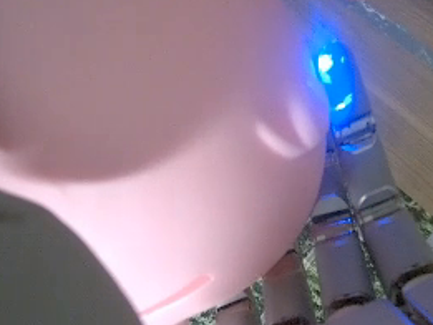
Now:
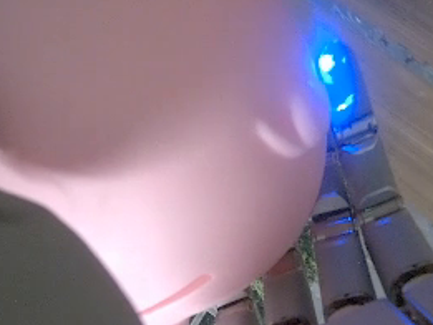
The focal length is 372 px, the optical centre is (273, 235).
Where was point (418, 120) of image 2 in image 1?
out of view
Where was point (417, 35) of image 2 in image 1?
out of view
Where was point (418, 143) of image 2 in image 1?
out of view
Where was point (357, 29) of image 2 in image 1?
out of view
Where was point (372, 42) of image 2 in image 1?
out of view
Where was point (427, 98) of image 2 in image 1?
out of view
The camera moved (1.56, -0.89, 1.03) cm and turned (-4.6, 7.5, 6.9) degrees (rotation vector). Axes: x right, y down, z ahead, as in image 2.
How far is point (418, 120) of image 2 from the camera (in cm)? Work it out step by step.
Same point in image 1: out of view, so can't triangulate
Depth by eye ≈ 35.8 cm
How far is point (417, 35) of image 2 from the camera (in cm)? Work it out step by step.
Same point in image 1: out of view, so can't triangulate
Depth by eye ≈ 27.4 cm
